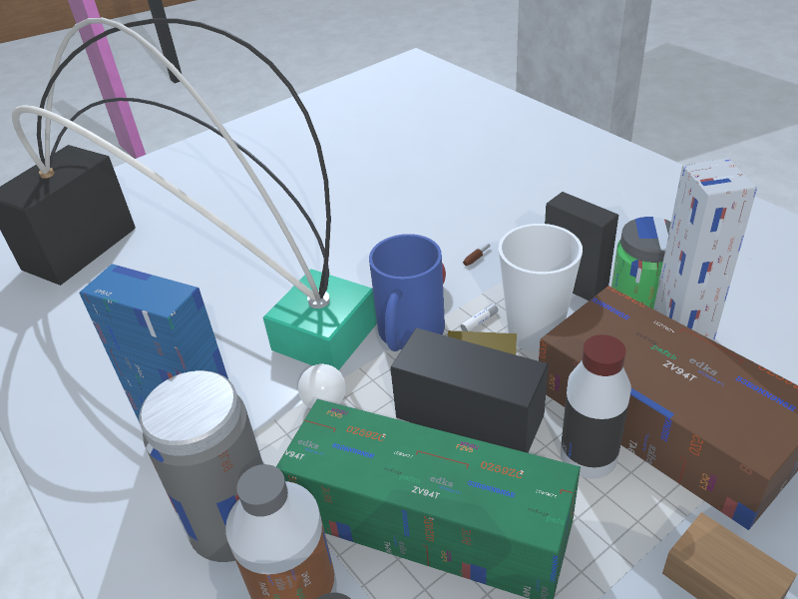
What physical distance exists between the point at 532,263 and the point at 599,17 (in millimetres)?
1292

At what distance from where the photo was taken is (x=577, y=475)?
53.3 cm

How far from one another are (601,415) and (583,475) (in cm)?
7.7

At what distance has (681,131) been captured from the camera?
222.3cm

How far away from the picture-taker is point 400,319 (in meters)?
0.714

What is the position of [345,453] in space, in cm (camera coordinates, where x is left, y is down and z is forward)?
(4.0, 11.5, 56.2)

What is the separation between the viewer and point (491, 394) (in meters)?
0.601

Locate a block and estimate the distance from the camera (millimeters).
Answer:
(724, 565), 518 millimeters

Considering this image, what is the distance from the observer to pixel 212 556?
57.1cm

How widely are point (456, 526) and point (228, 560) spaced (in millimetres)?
184

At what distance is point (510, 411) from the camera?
600 mm

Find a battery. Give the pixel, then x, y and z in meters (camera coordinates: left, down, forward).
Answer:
(479, 317), at (-0.080, 0.018, 0.753)

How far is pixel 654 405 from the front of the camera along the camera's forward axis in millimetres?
583

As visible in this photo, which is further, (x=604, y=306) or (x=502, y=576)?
(x=604, y=306)

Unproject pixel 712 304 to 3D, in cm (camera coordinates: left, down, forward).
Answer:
(-27.1, 0.5, 65.0)

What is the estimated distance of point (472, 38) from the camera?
2847mm

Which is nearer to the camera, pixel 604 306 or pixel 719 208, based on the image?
pixel 719 208

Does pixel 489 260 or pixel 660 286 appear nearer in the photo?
pixel 660 286

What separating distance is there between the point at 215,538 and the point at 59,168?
50.5 centimetres
